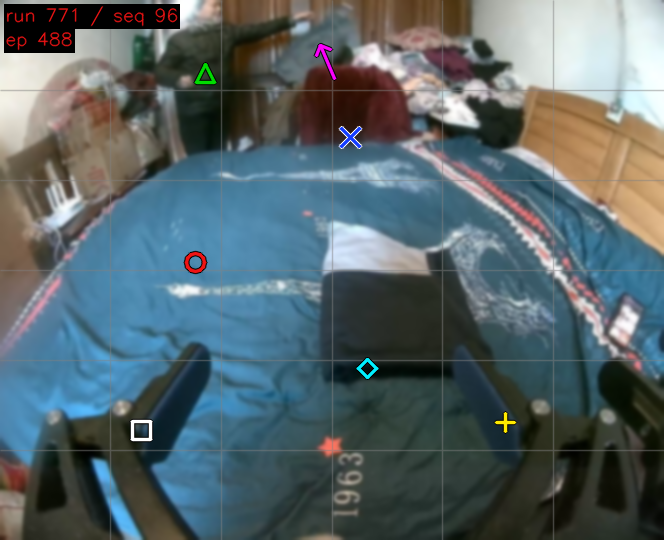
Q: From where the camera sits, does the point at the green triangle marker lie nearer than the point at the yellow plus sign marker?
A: No.
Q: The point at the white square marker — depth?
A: Close to 0.055 m.
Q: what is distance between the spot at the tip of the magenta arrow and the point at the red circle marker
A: Around 1.807 m, point to point.
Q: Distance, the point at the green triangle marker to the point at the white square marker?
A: Around 1.613 m.
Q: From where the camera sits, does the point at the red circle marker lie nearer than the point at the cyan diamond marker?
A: No.
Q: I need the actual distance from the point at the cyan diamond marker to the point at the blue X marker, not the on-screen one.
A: About 1.418 m apart.
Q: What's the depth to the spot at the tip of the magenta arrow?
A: I'd say 1.491 m.
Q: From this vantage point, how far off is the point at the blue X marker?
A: Maybe 1.467 m.
